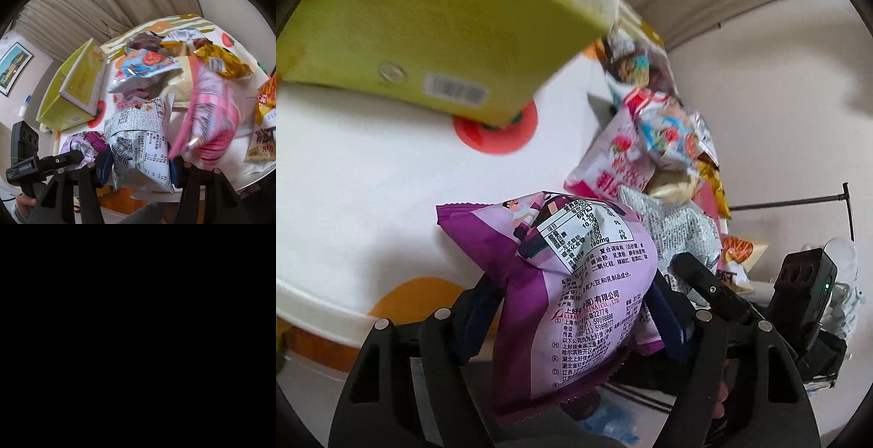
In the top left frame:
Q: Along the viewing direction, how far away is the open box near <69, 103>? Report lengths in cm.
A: Approximately 19.1 centimetres.
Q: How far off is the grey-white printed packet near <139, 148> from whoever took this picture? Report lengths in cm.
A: The camera is 9.4 centimetres from the grey-white printed packet near <139, 148>.
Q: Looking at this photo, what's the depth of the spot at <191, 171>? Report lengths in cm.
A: 6.6 centimetres or so.
